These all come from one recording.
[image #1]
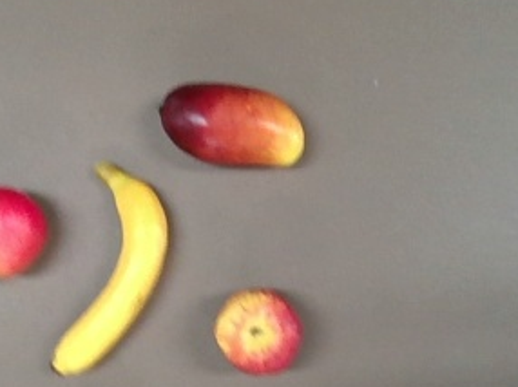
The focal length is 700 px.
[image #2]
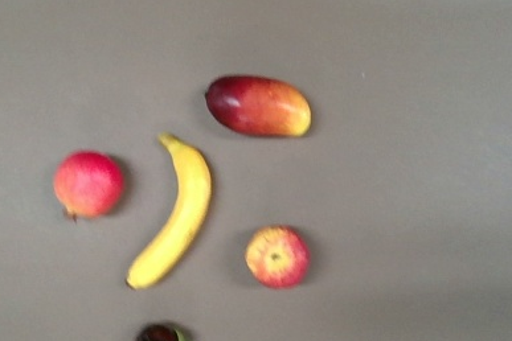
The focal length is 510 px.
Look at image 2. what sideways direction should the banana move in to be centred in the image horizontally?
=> Right.
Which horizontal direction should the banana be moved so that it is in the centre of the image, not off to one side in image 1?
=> Right.
